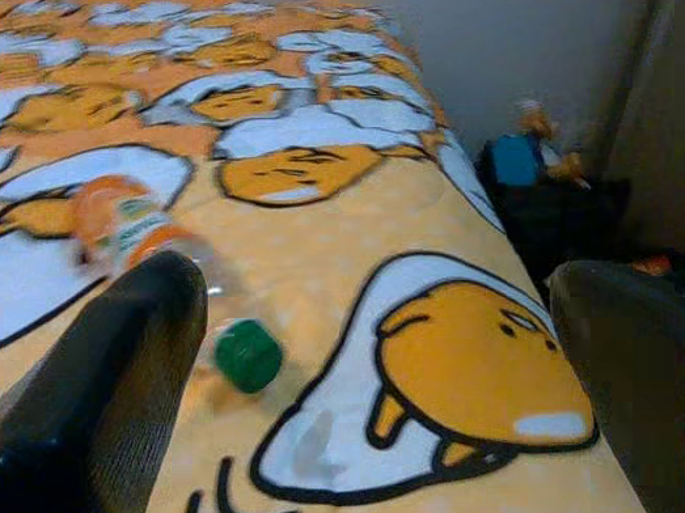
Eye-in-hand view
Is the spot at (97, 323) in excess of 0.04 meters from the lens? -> yes
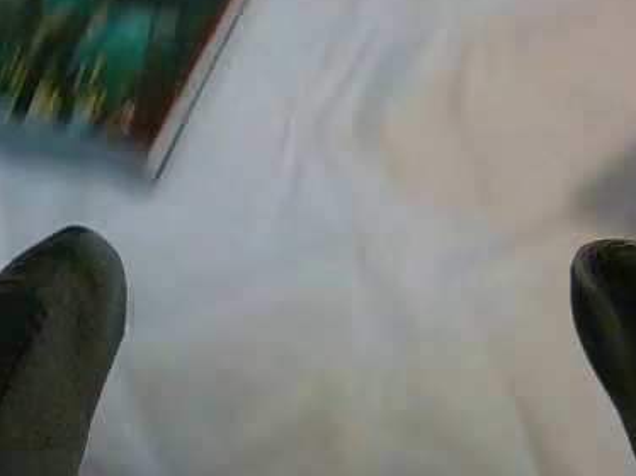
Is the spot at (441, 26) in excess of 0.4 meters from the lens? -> no
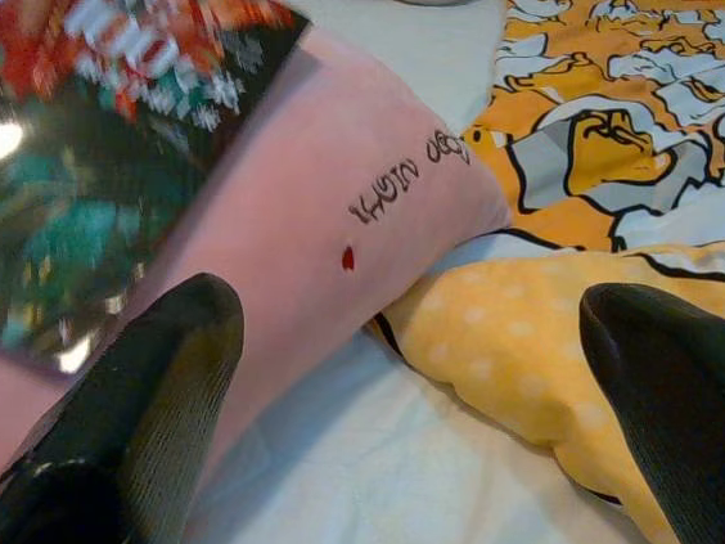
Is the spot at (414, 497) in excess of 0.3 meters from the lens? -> no
